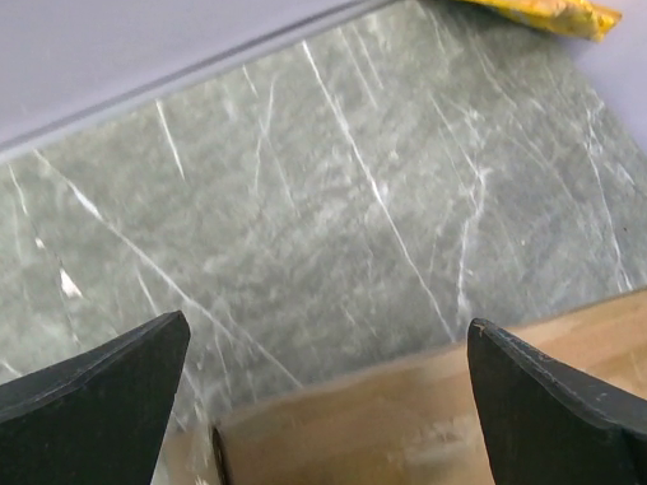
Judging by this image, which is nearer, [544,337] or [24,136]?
[544,337]

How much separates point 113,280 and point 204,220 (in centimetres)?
7.4

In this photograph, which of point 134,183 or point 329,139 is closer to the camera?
point 134,183

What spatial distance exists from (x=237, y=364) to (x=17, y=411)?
25.9 cm

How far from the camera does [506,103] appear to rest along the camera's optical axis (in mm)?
533

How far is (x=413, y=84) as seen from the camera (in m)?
0.491

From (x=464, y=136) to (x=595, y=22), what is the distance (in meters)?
0.210

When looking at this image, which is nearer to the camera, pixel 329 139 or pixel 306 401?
pixel 306 401

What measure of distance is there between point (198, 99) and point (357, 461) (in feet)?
1.064

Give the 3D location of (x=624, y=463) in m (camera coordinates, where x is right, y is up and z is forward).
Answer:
(0.040, -0.029, 0.063)

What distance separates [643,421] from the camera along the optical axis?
0.071 metres

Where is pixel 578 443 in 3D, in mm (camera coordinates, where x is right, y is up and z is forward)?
(41, -32, 75)

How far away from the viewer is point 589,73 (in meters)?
0.631

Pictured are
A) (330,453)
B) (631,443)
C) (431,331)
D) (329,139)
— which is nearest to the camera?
(631,443)

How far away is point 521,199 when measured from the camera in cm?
48.7

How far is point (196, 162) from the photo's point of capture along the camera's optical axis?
377 mm

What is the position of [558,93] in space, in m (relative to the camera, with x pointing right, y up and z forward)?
(0.274, 0.173, 0.575)

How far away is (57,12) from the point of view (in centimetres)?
28.8

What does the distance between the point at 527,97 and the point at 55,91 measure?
0.460 m

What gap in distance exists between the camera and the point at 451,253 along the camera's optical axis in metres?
0.431

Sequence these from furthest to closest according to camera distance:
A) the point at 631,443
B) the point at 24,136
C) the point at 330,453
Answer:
the point at 24,136 → the point at 330,453 → the point at 631,443

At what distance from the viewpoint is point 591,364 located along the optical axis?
0.192 metres

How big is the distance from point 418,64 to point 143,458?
0.470m
